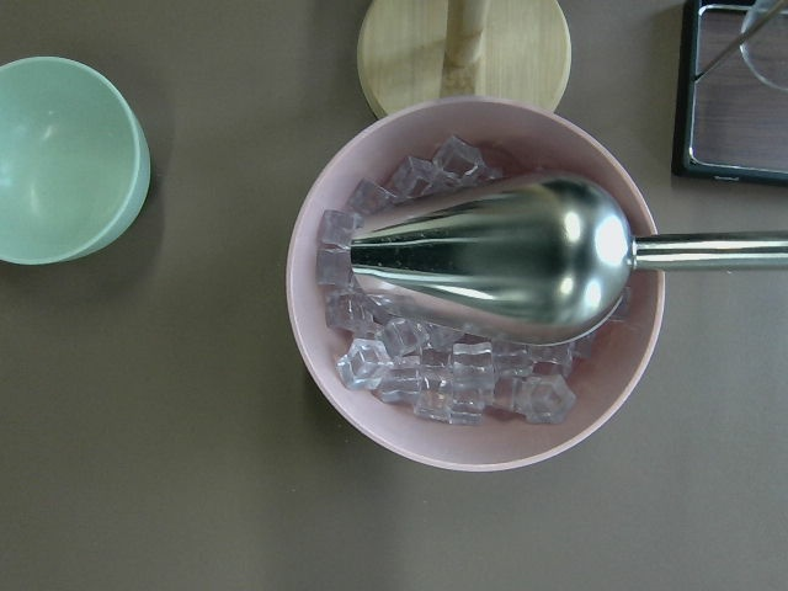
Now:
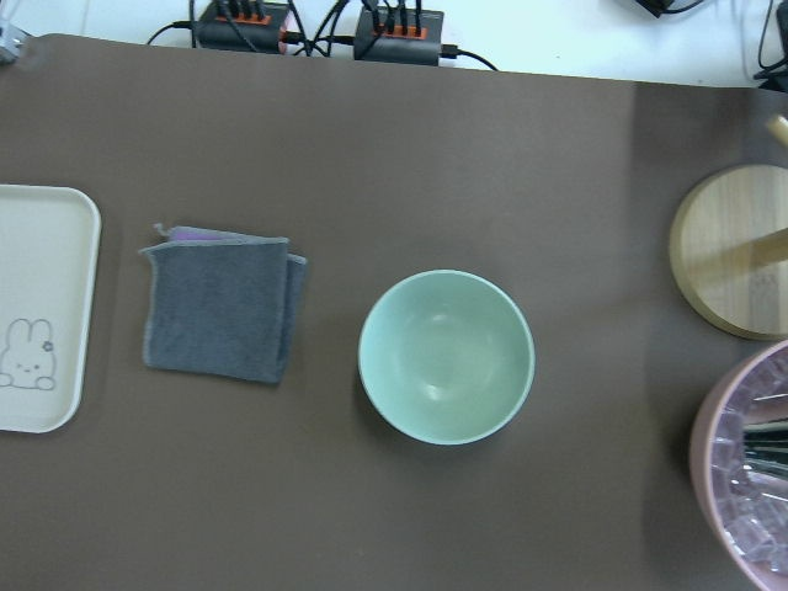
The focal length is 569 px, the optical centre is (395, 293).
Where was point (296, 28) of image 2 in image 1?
out of view
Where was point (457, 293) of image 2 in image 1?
[78, 94]
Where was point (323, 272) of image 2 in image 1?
out of view
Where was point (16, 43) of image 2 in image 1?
out of view
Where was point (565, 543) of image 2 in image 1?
[218, 396]
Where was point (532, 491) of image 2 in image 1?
[183, 337]
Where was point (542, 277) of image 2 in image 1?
[208, 88]
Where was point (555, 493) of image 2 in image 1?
[209, 338]
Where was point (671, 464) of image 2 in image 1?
hidden
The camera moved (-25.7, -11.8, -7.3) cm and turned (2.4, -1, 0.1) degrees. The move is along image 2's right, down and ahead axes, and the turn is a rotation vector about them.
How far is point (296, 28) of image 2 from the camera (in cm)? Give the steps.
Match in image 1: out of view, so can't triangulate
Depth ~ 63.0 cm
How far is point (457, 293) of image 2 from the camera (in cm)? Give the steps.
Match in image 1: (78, 94)
Lens distortion: small
With the camera's turn undone = (78, 94) rotated by (-2.4, 1, -0.1) degrees = (95, 123)
Shift in x = 95 - 457 = -362 px
Pixels from centre = 95 - 395 = -300 px
Depth = (focal length * move right - pixels from centre * move ahead) / shift = (569 * (-25.7) - (-300) * (-7.3)) / (-362) = (-14623.3 - 2190) / (-362) = -16813.3 / (-362) = 46.4 cm
